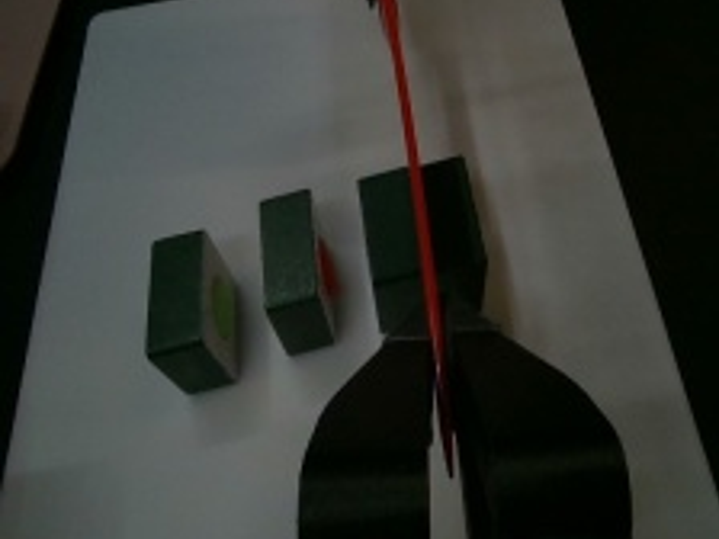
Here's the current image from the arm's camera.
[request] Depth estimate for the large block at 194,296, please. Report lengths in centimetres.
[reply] 16.1 centimetres.
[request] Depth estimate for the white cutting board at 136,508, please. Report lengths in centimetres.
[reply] 16.8 centimetres.
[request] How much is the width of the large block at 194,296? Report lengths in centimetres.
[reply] 3.1 centimetres.
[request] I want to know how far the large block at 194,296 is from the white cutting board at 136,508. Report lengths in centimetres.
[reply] 6.0 centimetres.
